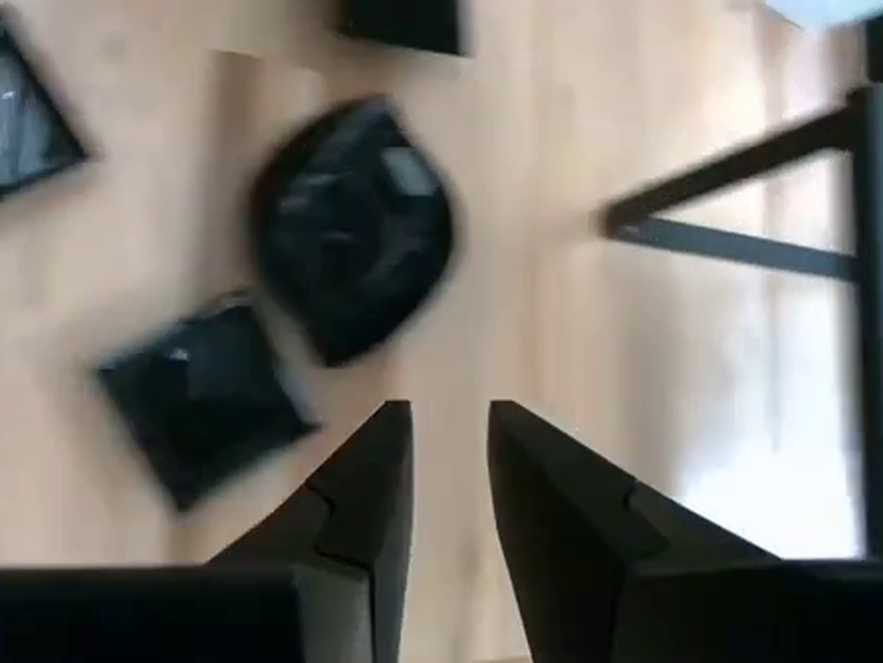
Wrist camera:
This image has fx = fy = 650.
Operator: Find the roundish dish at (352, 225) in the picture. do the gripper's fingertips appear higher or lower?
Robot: lower
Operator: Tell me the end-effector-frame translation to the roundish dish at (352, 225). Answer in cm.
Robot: 2.8 cm to the left / 0.2 cm up / 14.6 cm forward
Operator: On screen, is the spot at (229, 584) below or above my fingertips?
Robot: below
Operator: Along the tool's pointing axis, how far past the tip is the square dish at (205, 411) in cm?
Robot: 11.3 cm
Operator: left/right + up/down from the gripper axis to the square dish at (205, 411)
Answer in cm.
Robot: 8.1 cm to the left / 6.0 cm down
